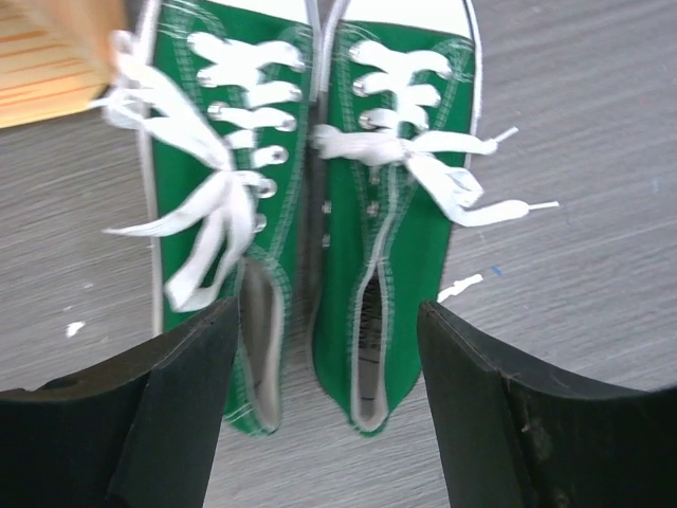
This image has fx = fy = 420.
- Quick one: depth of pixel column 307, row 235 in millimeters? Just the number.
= 253
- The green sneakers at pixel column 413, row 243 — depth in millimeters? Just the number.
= 207
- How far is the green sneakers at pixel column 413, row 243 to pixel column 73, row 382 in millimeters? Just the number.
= 161
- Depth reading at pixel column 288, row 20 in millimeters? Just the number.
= 208
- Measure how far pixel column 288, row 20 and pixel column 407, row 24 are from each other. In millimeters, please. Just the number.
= 62
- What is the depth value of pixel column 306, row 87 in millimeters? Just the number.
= 211
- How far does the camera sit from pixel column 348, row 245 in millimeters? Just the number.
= 202
